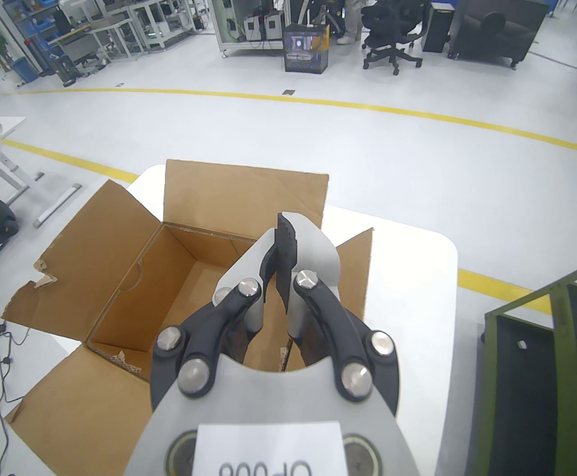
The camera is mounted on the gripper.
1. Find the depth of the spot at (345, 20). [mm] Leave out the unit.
2715
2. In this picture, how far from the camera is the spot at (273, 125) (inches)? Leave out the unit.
77.0
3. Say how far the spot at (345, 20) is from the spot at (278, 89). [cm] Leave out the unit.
161.9
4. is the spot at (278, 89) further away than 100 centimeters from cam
Yes
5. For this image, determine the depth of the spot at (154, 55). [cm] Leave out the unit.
369.6
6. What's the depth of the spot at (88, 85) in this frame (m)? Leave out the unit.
3.330
